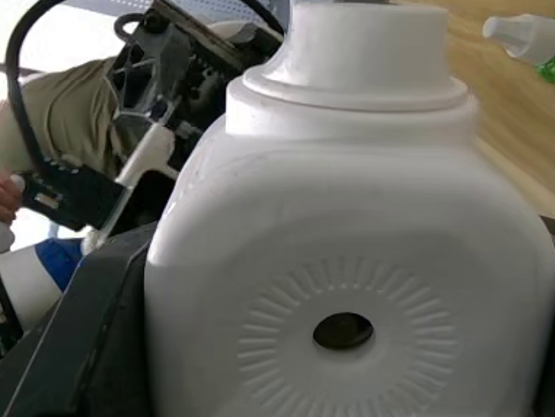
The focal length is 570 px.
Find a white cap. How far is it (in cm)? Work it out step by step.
Position in the image: (528, 35)
Opposite edges: (514, 56), (529, 15)
Size in the image = √((529 - 514)² + (56 - 15)²) = 44 px
Actual size ≈ 2.5 cm
Depth = focal length × actual size / size in the image = 570 × 2.5 / 44 = 32.4 cm
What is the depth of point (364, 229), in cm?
7.0
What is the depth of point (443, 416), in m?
0.08
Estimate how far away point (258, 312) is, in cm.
7.5
